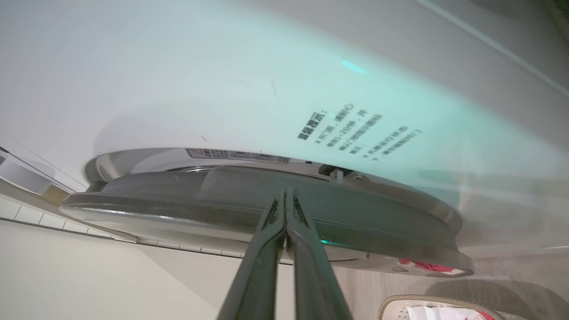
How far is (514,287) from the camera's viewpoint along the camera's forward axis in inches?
15.75
